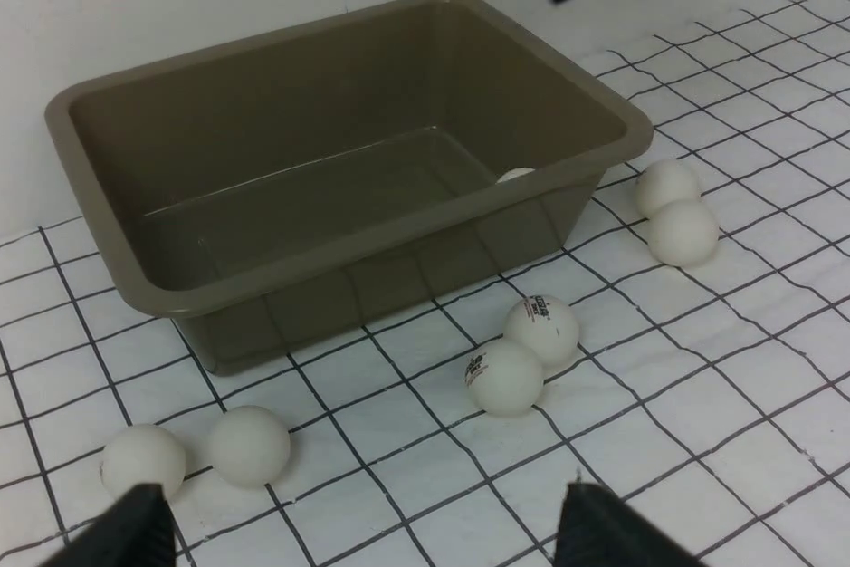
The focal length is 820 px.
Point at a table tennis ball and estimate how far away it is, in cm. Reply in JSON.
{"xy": [506, 369], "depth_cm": 40.6}
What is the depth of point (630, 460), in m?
0.405
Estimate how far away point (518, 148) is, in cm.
52.8
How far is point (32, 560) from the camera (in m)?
0.381
